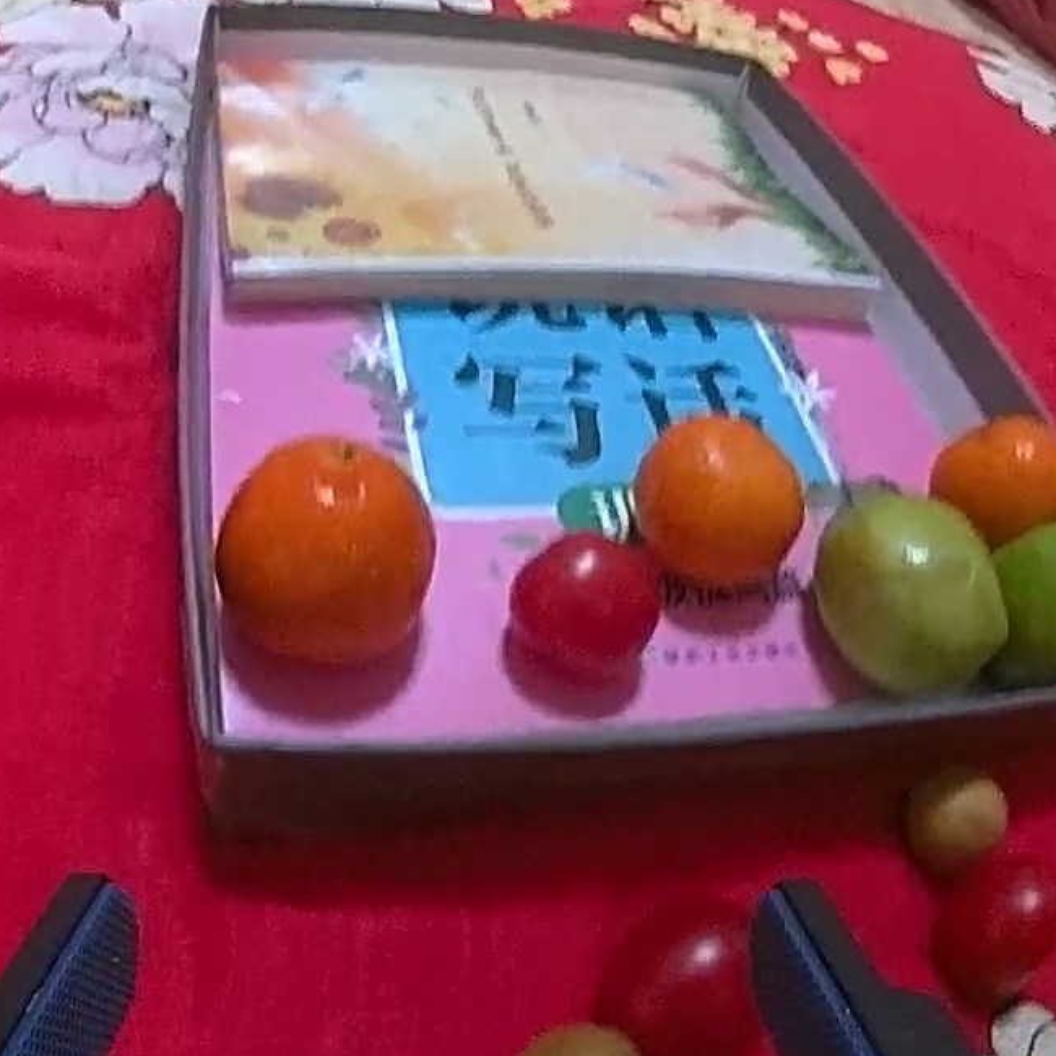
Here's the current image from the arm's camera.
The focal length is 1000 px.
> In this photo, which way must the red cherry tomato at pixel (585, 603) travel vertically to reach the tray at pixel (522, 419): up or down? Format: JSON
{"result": "up"}
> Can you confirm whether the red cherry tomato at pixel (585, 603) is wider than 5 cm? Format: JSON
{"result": false}
